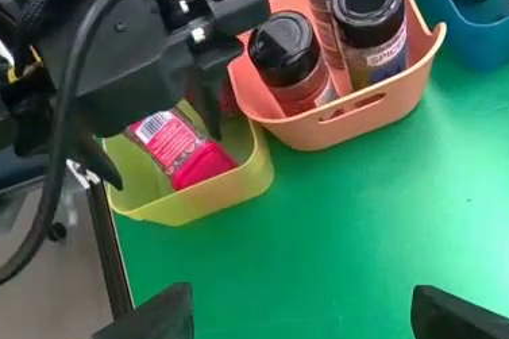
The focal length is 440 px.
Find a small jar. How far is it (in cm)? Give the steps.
Location: (284, 53)
Opposite edges: (261, 76), (319, 50)
Apparent span = sqrt((319 - 261)^2 + (76 - 50)^2) = 64 px
Actual span: about 4.0 cm
Depth = focal length * actual span / apparent span = 440 * 4.0 / 64 = 27.5 cm
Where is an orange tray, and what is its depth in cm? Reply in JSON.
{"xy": [369, 108], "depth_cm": 30.9}
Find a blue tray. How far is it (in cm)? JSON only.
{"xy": [489, 42], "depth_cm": 30.1}
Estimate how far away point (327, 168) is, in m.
0.361
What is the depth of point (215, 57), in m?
0.249
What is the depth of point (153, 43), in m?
0.179
